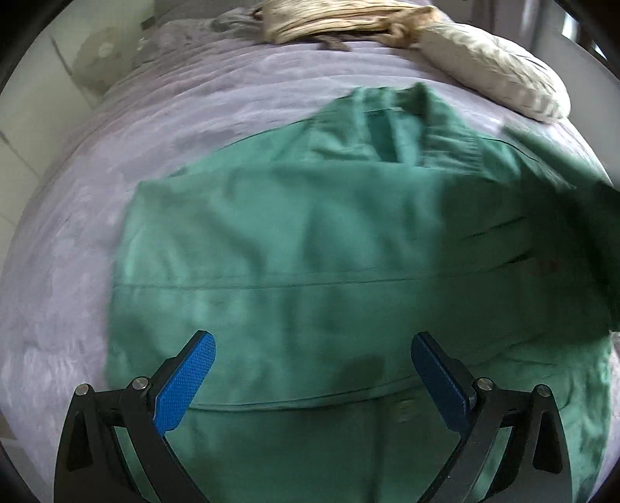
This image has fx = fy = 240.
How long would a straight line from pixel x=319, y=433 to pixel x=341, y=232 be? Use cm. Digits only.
13.5
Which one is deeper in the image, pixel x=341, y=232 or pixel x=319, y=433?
pixel x=341, y=232
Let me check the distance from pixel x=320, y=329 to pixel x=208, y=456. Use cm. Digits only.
12.7
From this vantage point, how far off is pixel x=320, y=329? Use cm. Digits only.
14.7
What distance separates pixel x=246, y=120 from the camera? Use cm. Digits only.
25.0
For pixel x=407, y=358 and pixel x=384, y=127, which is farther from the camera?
pixel x=384, y=127
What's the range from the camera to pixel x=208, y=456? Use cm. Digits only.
11.6
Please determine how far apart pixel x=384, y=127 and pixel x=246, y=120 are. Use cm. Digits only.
16.5
